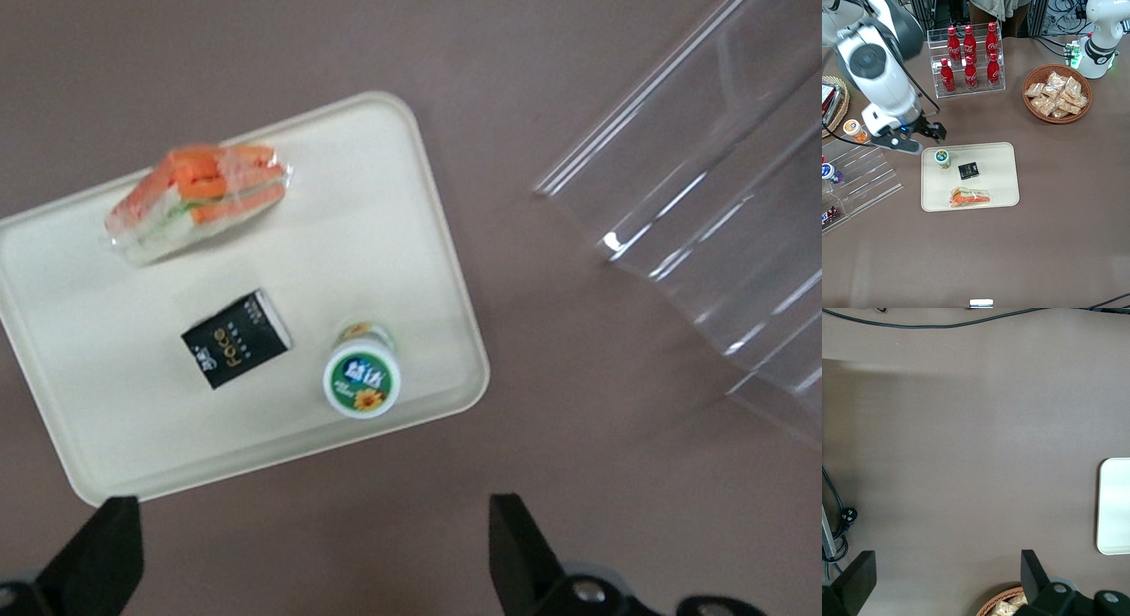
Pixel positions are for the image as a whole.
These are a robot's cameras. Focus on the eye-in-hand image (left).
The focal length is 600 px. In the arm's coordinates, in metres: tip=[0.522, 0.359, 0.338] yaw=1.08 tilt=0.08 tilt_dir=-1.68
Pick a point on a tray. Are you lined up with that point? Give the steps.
Tray: pixel (58, 357)
Going straight down, the gripper lands at: (378, 297)
Error right in the image ≈ -0.279 m
Error up in the image ≈ -0.051 m
Image right, in the arm's axes = (cos(yaw), sin(yaw)) = (cos(1.08), sin(1.08)) = (0.471, 0.882)
Image up, in the arm's axes = (-sin(yaw), cos(yaw)) = (-0.882, 0.471)
Move = error right * image right + error up * image up = -0.279 * (0.471, 0.882) + (-0.051) * (-0.882, 0.471) = (-0.086, -0.270) m
Target = tip + move = (0.522, 0.359) + (-0.086, -0.270) = (0.436, 0.089) m
Distance to move = sqrt((-0.086)^2 + (-0.270)^2) = 0.283 m
Lined up (within 0.02 m)? 0.283 >= 0.02, so no
